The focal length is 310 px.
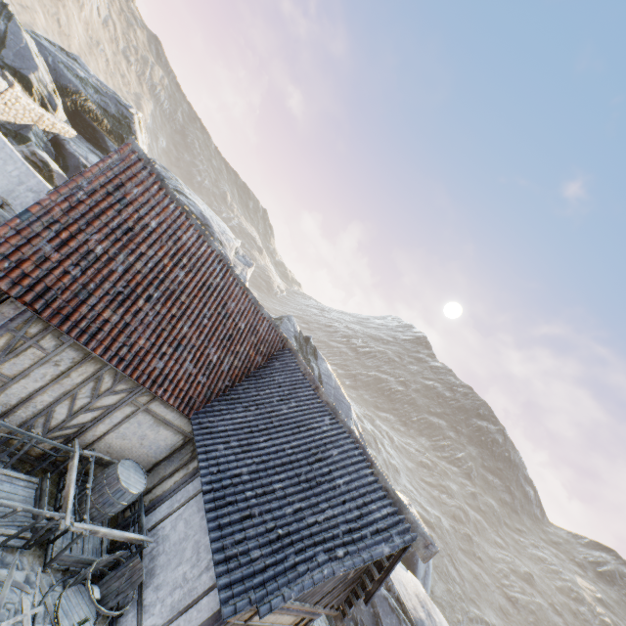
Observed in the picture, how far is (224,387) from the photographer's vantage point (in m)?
9.17

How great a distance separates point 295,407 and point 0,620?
6.44m

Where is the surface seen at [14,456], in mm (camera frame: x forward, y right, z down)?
(6285, -6000, 2877)

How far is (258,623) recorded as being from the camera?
6.07 m

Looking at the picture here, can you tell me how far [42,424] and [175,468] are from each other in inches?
126

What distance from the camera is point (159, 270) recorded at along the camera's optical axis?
770 cm

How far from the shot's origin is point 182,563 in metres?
6.52

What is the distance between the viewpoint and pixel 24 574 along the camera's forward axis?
18.3ft

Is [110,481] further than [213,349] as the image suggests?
No

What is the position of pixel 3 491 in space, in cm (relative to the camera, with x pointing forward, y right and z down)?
(602, -595, 343)

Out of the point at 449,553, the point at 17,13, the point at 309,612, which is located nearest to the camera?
the point at 309,612

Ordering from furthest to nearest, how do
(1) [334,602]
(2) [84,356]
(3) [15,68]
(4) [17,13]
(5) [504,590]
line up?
(4) [17,13], (5) [504,590], (3) [15,68], (1) [334,602], (2) [84,356]

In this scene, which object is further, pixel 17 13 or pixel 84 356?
pixel 17 13

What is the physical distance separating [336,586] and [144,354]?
6807mm

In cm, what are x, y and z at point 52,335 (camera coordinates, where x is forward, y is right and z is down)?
(593, -494, 42)

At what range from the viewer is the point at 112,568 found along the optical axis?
6727 millimetres

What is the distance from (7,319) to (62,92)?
71.6 ft

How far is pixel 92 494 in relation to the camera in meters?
7.04

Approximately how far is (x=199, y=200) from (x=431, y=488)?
6319 cm

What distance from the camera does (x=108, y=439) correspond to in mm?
7504

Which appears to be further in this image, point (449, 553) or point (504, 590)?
point (504, 590)

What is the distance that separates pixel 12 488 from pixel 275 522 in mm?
5233

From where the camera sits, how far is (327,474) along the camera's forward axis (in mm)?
7301
